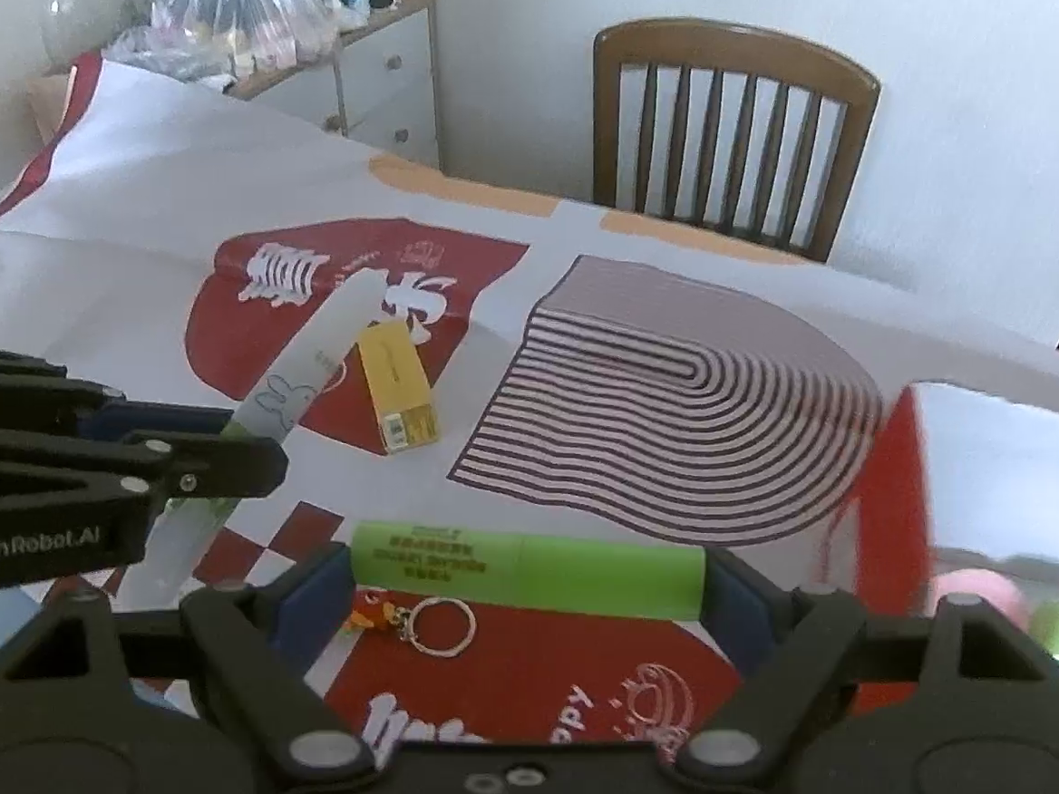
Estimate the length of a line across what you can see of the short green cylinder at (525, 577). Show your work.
Physical size ≈ 1.5 cm
Endpoints: (523, 608), (529, 535)
Size in the image = sqrt((529 - 523)^2 + (608 - 535)^2) = 73 px
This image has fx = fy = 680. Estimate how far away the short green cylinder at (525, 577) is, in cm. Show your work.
Depth = focal length * physical size / size in the image = 680 * 1.5 / 73 = 14.0 cm
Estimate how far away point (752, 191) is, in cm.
107.6
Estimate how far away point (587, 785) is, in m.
0.053
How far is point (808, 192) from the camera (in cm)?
102.9
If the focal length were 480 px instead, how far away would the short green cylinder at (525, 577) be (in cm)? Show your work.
Depth = focal length * physical size / size in the image = 480 * 1.5 / 73 = 9.9 cm
